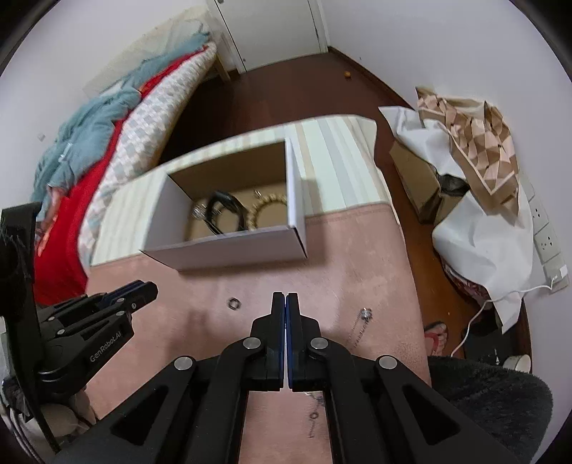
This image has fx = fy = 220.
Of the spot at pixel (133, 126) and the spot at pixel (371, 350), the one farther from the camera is the spot at pixel (133, 126).
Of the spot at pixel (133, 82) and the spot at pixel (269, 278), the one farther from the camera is the spot at pixel (133, 82).
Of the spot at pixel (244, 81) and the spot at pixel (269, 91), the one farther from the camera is the spot at pixel (244, 81).
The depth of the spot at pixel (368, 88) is 1.101 metres.
